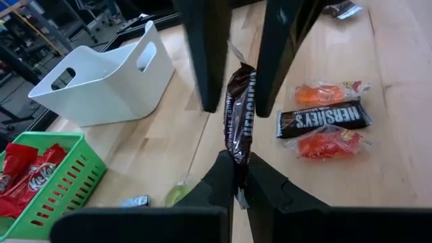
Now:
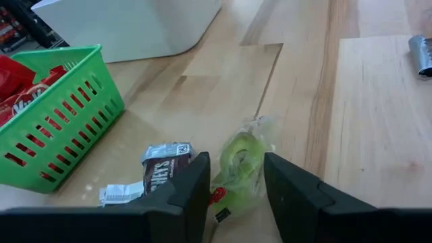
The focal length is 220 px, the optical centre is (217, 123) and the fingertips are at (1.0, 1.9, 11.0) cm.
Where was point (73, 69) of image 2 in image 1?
[67, 156]
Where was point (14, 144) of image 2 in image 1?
[35, 213]
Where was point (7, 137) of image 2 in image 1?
[31, 210]
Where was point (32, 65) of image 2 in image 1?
[33, 143]
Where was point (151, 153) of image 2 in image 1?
[123, 205]
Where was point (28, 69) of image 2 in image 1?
[32, 148]
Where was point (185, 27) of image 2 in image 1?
[143, 100]
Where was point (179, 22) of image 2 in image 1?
[139, 98]
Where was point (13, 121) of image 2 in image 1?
[34, 200]
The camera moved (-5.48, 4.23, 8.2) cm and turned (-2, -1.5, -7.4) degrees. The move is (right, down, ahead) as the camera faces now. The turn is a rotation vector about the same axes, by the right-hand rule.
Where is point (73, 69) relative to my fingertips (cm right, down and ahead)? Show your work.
Same point in image 1: (67, 156)
Lens distortion: small
With the camera's turn undone = (67, 156) rotated by (2, 1.5, 7.4) degrees = (73, 129)
Shift in y = 129 - 69 = 60 px
Pixels from centre = 129 - 123 = 6 px
Depth = (focal length * move down - pixels from centre * move ahead) / shift = (220 * 4.23 - 6 * 8.2) / 60 = (930.6 - 49.2) / 60 = 881.4 / 60 = 14.7 cm
Right of the camera ~ -9.8 cm
Down from the camera ~ -3.6 cm
Offset = (right, down, depth) - fingertips = (-9.8, -3.6, 14.7) - (1.0, 1.9, 11.0) = (-10.8, -5.5, 3.7) cm
If I closed now, would that point be between the fingertips? no
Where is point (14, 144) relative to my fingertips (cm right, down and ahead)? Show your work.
Same point in image 1: (35, 213)
Lens distortion: small, but the parallax is too slight for a reliable depth
Estimated depth ~ 12.5 cm
Right of the camera ~ -11.7 cm
Down from the camera ~ 1.2 cm
Offset = (right, down, depth) - fingertips = (-11.7, 1.2, 12.5) - (1.0, 1.9, 11.0) = (-12.7, -0.7, 1.5) cm
If I closed now, would that point be between the fingertips? no
